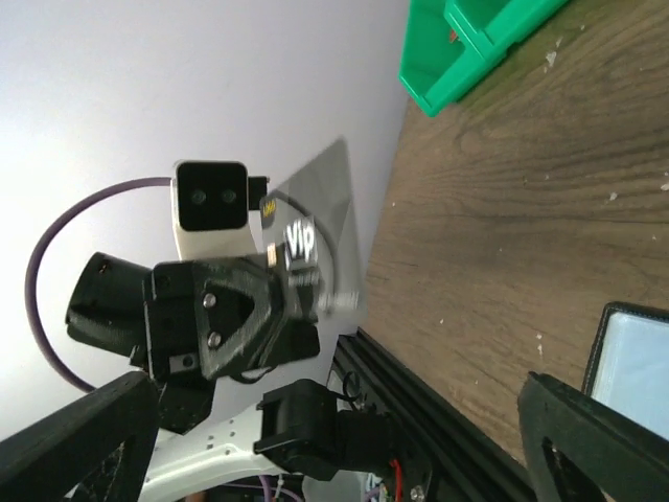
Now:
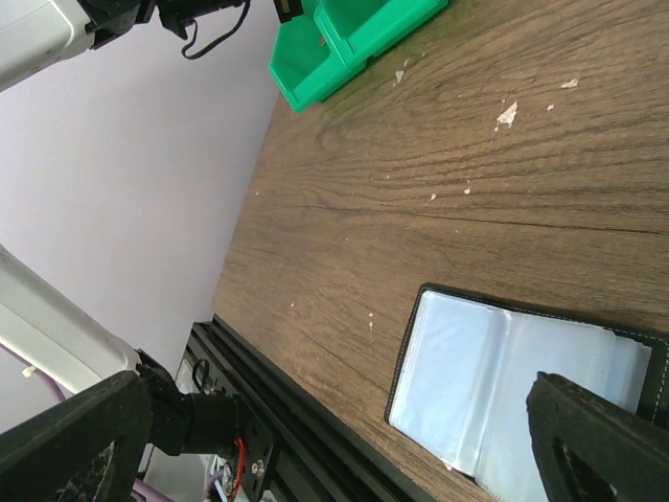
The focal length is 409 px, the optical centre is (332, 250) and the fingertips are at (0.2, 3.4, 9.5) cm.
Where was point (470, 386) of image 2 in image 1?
out of view
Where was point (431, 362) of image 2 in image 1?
[633, 401]
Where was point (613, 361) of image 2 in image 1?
out of view
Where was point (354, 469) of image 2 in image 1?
out of view
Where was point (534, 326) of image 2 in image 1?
out of view
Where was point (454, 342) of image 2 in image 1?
[666, 379]
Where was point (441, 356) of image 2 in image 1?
[648, 394]
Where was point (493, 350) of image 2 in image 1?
out of view
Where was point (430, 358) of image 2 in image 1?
[631, 396]
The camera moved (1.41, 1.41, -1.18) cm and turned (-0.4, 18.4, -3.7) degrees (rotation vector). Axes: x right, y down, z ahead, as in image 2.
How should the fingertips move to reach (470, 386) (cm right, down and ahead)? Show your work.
Same point in image 1: out of view, so can't triangulate
Depth by eye ~ 23.8 cm
Right of the camera = (x - centre x) * depth / focal length = (470 - 332) * 23.8 / 409 = 8.0 cm
Down from the camera = (y - centre y) * depth / focal length = (386 - 250) * 23.8 / 409 = 7.9 cm
From the fingertips = (right, down, depth) - fingertips = (8.0, 7.9, 23.8) - (0.2, 3.4, 9.5) = (7.8, 4.5, 14.3) cm
Between the fingers? no
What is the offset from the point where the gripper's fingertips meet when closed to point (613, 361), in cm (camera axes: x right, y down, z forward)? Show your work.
Same point in image 1: out of view, so can't triangulate
Depth by eye ~ 17.5 cm
Right of the camera ~ 12.2 cm
Down from the camera ~ 4.8 cm
From the fingertips = (right, down, depth) - fingertips = (12.2, 4.8, 17.5) - (0.2, 3.4, 9.5) = (12.0, 1.4, 8.0) cm
Between the fingers? no
